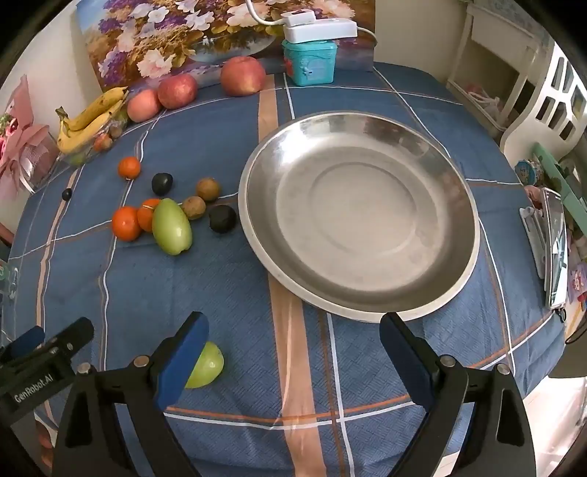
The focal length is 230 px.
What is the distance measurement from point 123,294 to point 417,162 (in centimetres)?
36.7

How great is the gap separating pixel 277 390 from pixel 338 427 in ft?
0.196

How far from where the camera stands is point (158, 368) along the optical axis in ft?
0.202

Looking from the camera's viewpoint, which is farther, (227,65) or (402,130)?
(227,65)

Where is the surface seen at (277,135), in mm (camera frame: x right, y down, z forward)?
(-16, -123, 216)

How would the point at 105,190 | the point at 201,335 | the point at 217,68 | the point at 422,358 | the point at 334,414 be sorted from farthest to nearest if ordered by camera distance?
the point at 217,68
the point at 105,190
the point at 334,414
the point at 201,335
the point at 422,358

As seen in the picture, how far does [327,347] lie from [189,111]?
0.400m

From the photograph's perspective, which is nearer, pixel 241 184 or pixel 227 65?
pixel 241 184

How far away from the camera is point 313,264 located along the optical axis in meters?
0.192

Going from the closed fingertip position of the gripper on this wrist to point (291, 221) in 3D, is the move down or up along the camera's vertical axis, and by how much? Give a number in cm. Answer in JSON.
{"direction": "up", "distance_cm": 6.5}

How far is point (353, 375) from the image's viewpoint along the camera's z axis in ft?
0.509

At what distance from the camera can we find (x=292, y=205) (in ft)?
0.711

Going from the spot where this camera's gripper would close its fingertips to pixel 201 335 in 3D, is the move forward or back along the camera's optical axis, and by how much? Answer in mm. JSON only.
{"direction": "back", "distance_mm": 31}

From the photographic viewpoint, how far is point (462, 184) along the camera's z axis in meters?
0.183

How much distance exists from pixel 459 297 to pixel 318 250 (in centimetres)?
14.7

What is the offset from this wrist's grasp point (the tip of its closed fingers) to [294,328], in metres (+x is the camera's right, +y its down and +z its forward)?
(0.000, 0.025, 0.044)

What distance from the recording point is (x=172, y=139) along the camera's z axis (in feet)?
0.898

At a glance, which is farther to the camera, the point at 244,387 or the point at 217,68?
the point at 217,68

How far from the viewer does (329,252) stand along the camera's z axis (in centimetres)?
19.6

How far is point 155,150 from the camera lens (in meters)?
0.271

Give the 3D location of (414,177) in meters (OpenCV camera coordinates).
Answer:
(0.142, -0.087, 0.224)

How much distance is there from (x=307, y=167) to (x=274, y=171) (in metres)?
0.039

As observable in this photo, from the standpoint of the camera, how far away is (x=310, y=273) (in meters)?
0.187

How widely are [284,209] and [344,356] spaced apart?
143 millimetres

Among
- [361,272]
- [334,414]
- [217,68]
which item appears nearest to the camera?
[334,414]

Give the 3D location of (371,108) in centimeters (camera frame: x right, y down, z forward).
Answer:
(12.1, -21.9, 27.8)

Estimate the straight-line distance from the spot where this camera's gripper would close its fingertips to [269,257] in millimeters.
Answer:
51
